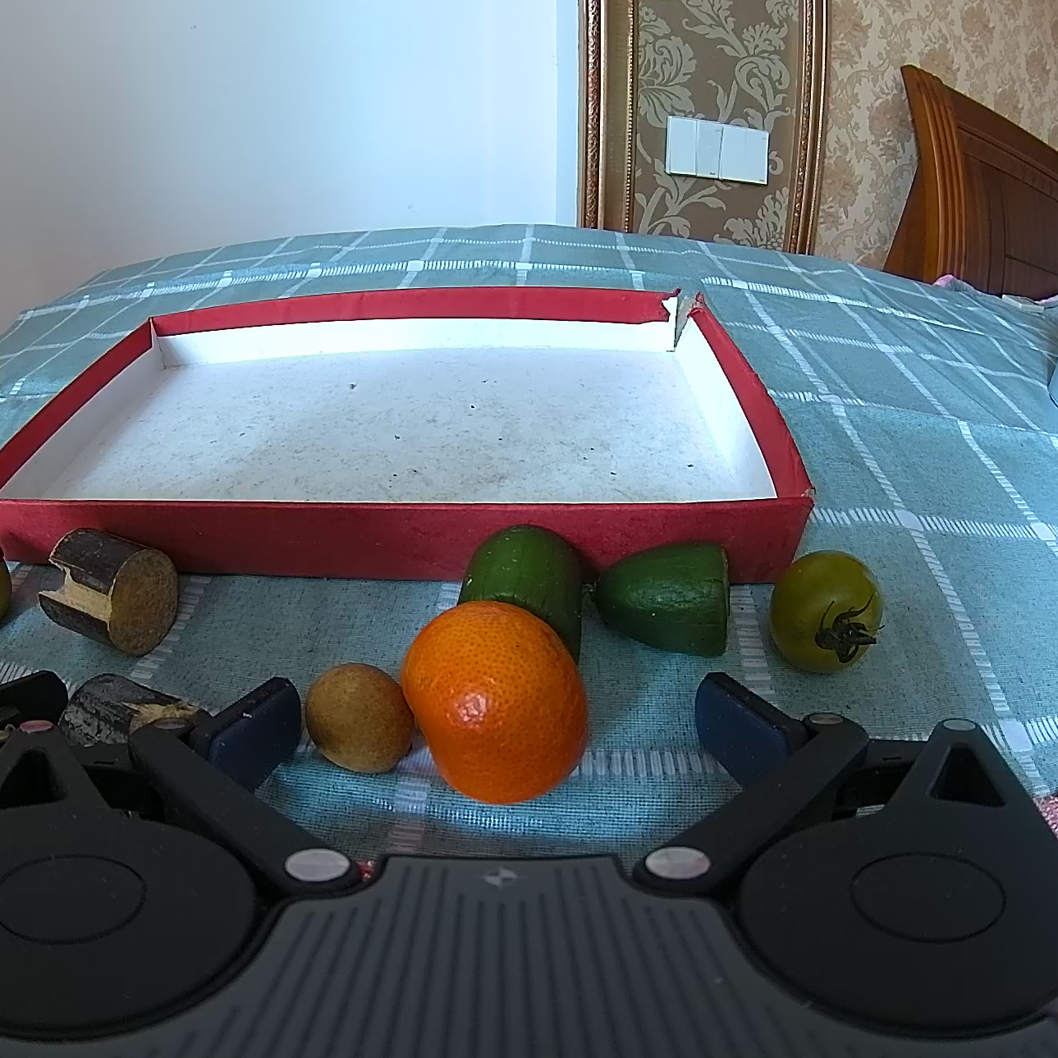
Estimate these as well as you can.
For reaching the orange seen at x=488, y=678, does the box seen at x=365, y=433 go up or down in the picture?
down
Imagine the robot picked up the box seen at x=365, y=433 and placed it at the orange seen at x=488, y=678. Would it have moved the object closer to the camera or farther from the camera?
closer
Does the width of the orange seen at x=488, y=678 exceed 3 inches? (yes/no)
no
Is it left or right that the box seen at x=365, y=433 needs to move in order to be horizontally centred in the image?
right
